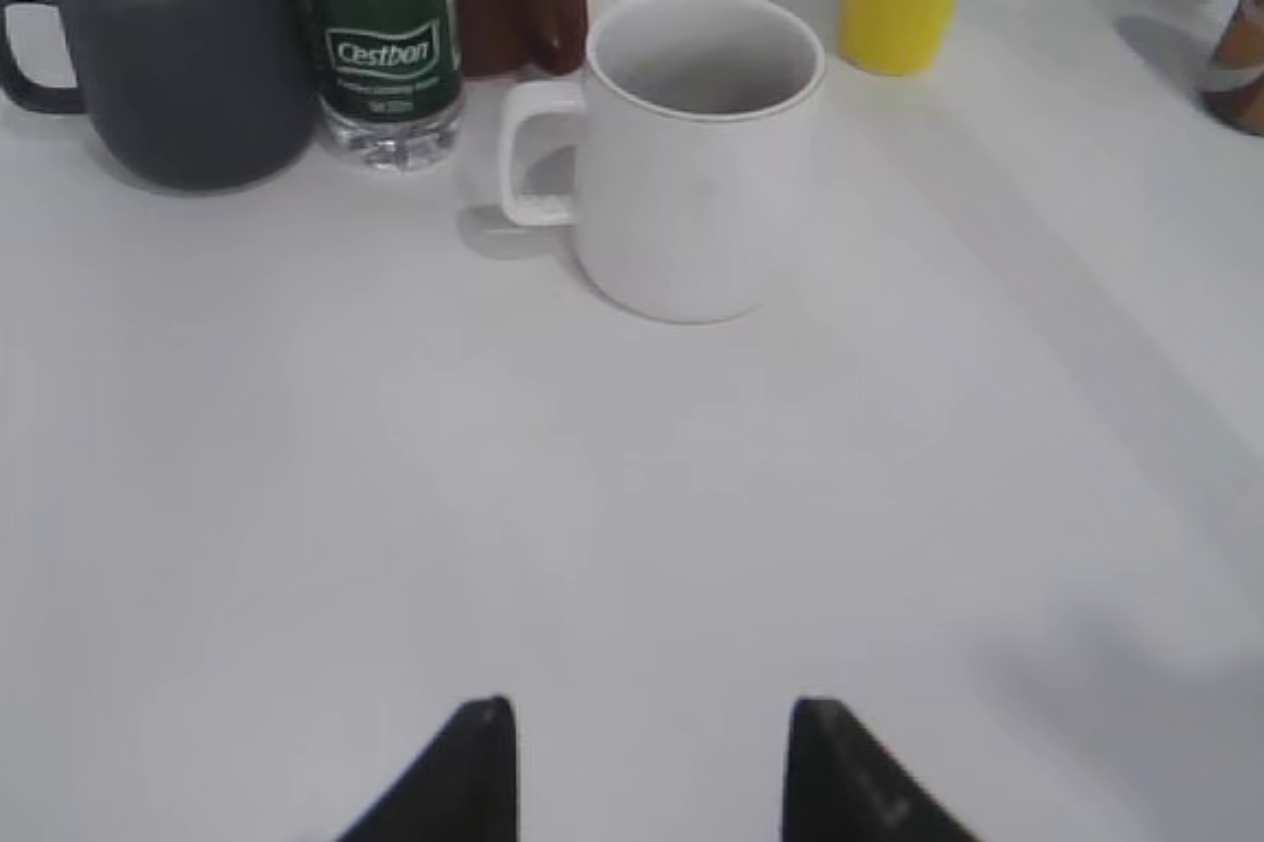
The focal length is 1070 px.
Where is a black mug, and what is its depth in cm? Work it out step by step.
Position in the image: (197, 92)
Edge pixels: (7, 95), (313, 95)
Apparent size = 313 - 7 = 306 px
True size ≈ 12.3 cm
Depth = focal length * true size / apparent size = 1070 * 12.3 / 306 = 43.0 cm
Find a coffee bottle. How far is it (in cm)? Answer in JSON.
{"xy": [1262, 82], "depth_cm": 47.7}
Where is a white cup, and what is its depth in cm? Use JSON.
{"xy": [698, 97], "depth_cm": 41.8}
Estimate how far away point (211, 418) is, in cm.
36.7
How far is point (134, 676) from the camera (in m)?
0.308
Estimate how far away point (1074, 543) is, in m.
0.349
